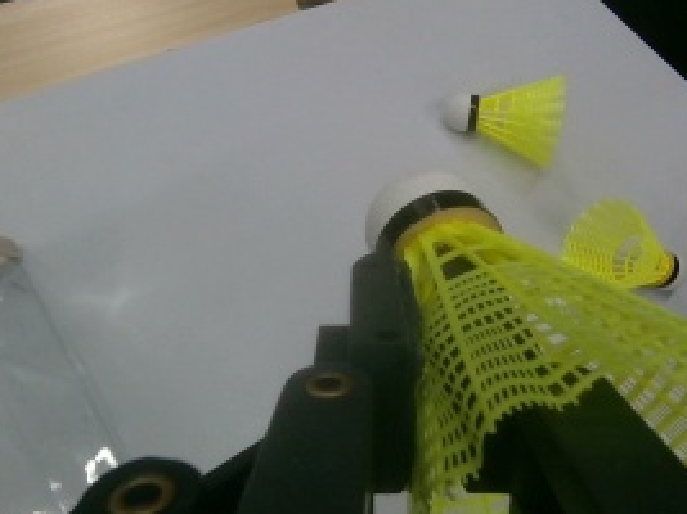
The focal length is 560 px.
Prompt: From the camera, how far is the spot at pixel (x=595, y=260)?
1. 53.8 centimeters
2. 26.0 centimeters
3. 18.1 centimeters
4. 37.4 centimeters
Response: 4

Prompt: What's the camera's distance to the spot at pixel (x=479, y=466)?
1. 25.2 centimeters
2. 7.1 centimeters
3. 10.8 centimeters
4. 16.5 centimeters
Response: 2

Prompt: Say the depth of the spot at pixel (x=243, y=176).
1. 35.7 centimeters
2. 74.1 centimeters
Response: 1

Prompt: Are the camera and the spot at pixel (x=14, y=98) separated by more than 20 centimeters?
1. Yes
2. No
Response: 1

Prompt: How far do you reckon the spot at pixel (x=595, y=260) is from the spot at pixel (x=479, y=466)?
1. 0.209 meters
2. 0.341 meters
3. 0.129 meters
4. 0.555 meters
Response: 2

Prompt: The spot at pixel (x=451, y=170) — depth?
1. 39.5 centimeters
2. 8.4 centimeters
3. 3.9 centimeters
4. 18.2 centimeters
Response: 1

